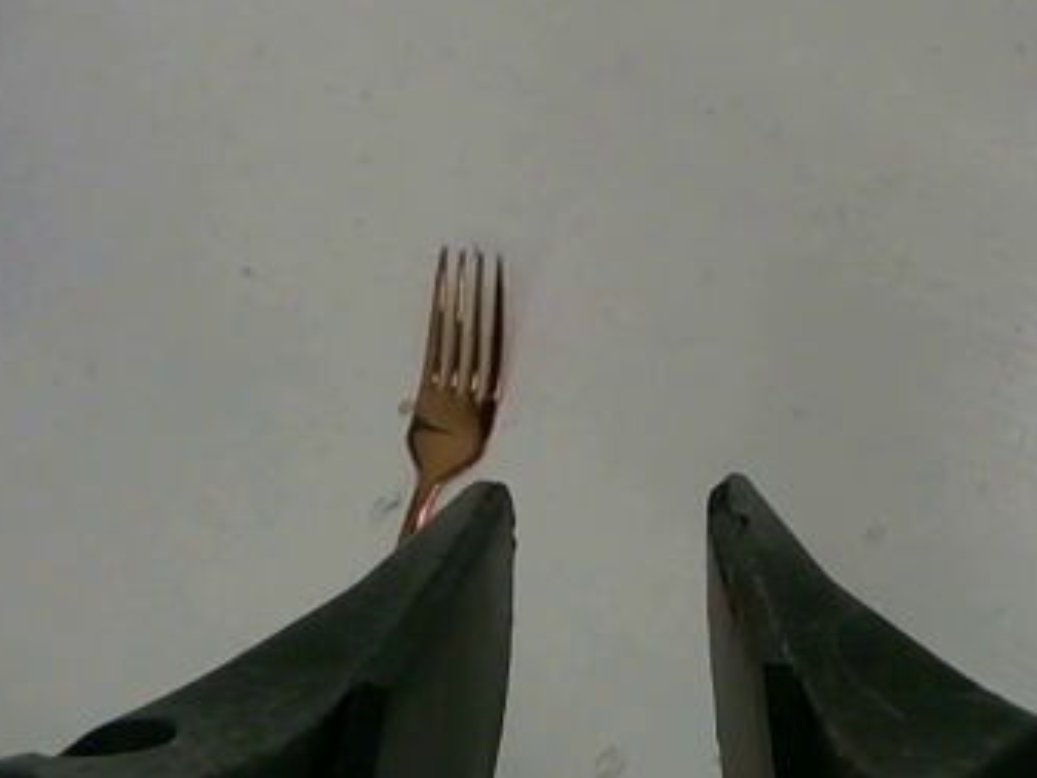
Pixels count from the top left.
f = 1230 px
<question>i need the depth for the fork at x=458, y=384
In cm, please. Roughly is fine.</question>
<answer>33</answer>
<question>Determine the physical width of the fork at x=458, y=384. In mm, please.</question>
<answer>22</answer>
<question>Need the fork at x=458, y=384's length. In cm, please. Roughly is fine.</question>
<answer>7</answer>
